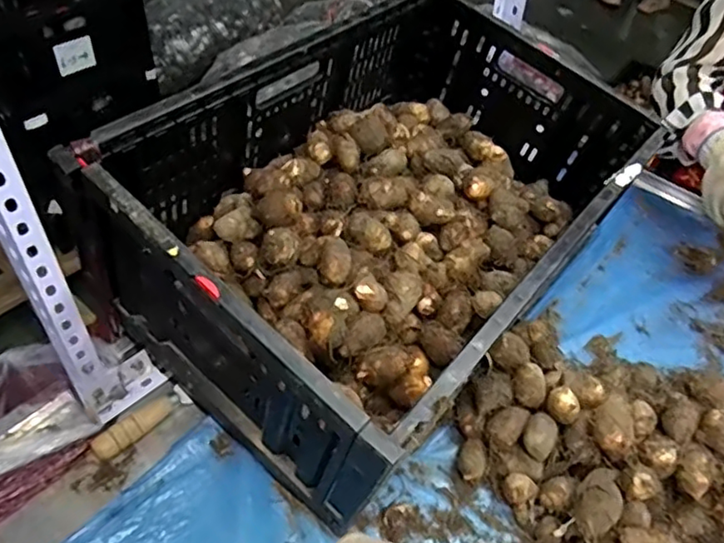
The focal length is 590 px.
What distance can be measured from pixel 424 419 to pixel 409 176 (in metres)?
0.424

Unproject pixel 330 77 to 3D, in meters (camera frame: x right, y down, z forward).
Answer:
(-0.041, -0.255, 0.781)

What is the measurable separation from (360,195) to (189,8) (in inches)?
60.57

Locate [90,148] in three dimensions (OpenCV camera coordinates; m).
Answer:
(-0.248, -0.112, 0.541)

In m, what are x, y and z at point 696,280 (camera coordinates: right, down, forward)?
(0.492, 0.013, 0.870)

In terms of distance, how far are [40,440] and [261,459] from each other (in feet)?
0.746

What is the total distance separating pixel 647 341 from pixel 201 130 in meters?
0.623

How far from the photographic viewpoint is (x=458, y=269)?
28.11 inches

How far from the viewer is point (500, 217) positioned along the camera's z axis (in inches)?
29.36

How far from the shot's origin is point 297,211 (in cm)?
68.8

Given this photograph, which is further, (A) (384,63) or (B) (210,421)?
(A) (384,63)

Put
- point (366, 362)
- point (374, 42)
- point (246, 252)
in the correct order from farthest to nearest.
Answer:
point (374, 42), point (246, 252), point (366, 362)

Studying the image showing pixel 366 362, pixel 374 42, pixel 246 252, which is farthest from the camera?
pixel 374 42

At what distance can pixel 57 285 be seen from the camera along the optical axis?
20.91 inches

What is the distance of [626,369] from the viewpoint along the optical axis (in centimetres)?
70.9

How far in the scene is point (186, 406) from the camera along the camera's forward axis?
672 millimetres

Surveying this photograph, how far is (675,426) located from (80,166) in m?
0.645

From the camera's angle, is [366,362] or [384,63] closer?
[366,362]

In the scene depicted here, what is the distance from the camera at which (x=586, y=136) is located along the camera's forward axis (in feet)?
2.674

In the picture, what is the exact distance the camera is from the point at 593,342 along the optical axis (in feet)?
2.555

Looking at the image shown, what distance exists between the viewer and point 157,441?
2.118ft

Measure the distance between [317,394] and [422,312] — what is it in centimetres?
27.4

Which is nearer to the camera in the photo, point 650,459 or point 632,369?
point 650,459
